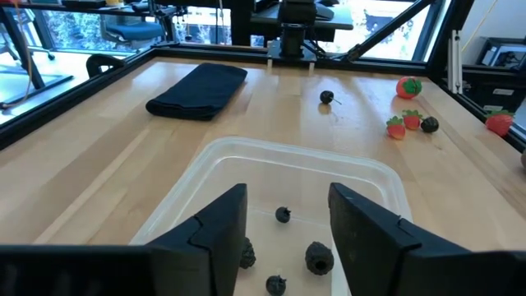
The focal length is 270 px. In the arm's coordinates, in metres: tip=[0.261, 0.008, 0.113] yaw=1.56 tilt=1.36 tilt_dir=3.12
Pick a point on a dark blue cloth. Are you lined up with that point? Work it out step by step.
Dark blue cloth: pixel (196, 99)
Going straight down, the gripper lands: below the image
Gap right in the image ≈ -0.126 m
Gap up in the image ≈ 0.357 m
Image right, in the arm's axes = (cos(yaw), sin(yaw)) = (cos(1.56), sin(1.56)) = (0.011, 1.000)
Image up, in the arm's axes = (-sin(yaw), cos(yaw)) = (-1.000, 0.011)
Move = gap right × image right + gap up × image up = -0.126 × (0.011, 1.000) + 0.357 × (-1.000, 0.011) = (-0.358, -0.122) m
New position = tip + move = (0.261, 0.008) + (-0.358, -0.122) = (-0.097, -0.114) m
Length of the move = √((-0.358)² + (-0.122)²) = 0.378 m
Lined up (within 0.02 m)? 0.378 ≥ 0.02, so no
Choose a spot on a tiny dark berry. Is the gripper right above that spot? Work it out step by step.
Tiny dark berry: pixel (247, 261)
Going straight down, the gripper lands: below the image
Gap right in the image ≈ -0.019 m
Gap up in the image ≈ 0.055 m
Image right, in the arm's axes = (cos(yaw), sin(yaw)) = (cos(1.56), sin(1.56)) = (0.011, 1.000)
Image up, in the arm's axes = (-sin(yaw), cos(yaw)) = (-1.000, 0.011)
Move = gap right × image right + gap up × image up = -0.019 × (0.011, 1.000) + 0.055 × (-1.000, 0.011) = (-0.055, -0.018) m
New position = tip + move = (0.261, 0.008) + (-0.055, -0.018) = (0.206, -0.010) m
Length of the move = √((-0.055)² + (-0.018)²) = 0.058 m
Lined up (within 0.02 m)? 0.058 ≥ 0.02, so no
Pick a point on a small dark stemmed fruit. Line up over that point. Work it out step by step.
Small dark stemmed fruit: pixel (430, 122)
Going straight down, the gripper lands: below the image
Gap right in the image ≈ 0.271 m
Gap up in the image ≈ 0.317 m
Image right, in the arm's axes = (cos(yaw), sin(yaw)) = (cos(1.56), sin(1.56)) = (0.011, 1.000)
Image up, in the arm's axes = (-sin(yaw), cos(yaw)) = (-1.000, 0.011)
Move = gap right × image right + gap up × image up = 0.271 × (0.011, 1.000) + 0.317 × (-1.000, 0.011) = (-0.314, 0.274) m
New position = tip + move = (0.261, 0.008) + (-0.314, 0.274) = (-0.053, 0.282) m
Length of the move = √((-0.314)² + 0.274²) = 0.417 m
Lined up already (within 0.02 m)? 0.417 ≥ 0.02, so no
